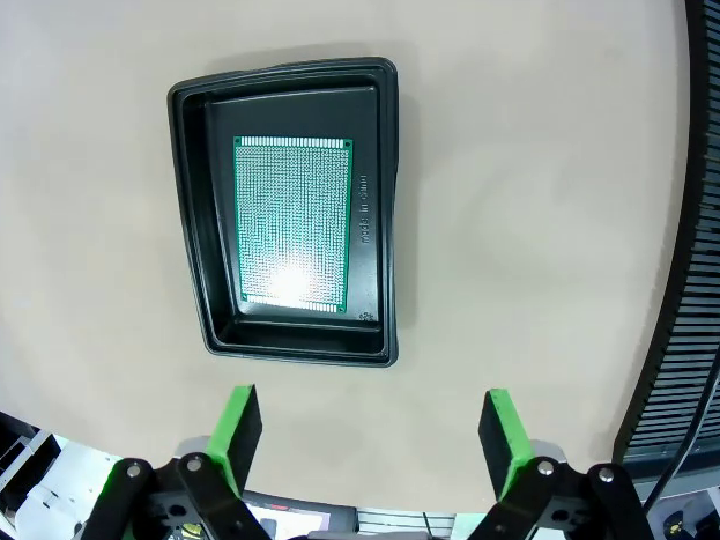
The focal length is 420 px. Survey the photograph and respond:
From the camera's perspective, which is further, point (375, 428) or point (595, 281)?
point (375, 428)

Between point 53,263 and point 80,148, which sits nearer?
point 80,148

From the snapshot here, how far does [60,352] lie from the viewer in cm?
36.8

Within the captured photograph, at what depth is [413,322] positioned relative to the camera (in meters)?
0.29

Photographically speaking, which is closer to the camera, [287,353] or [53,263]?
[287,353]

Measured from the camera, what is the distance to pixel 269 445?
0.36 m

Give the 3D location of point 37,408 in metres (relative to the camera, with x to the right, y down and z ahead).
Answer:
(-0.452, 0.190, 0.427)

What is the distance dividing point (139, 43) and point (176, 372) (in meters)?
0.28

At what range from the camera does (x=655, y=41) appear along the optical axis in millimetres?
187

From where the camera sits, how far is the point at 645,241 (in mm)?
238

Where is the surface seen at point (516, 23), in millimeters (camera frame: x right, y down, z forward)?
(92, -148, 204)

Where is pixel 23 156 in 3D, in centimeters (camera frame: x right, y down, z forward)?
(-31.7, -10.9, 28.6)

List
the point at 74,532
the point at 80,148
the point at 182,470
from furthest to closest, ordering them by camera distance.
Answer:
the point at 74,532, the point at 80,148, the point at 182,470

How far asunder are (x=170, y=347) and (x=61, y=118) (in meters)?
0.22

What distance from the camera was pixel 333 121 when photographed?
244 millimetres

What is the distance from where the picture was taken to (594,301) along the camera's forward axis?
0.26 m

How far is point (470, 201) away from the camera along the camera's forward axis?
25.0 centimetres

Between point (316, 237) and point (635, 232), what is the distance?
22.0 cm

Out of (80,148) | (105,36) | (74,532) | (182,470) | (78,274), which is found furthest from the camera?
(74,532)

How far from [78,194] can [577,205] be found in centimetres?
38.5

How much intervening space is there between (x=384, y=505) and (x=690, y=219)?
0.37 m

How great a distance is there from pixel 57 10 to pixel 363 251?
1.107 feet

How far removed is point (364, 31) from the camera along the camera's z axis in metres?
0.22
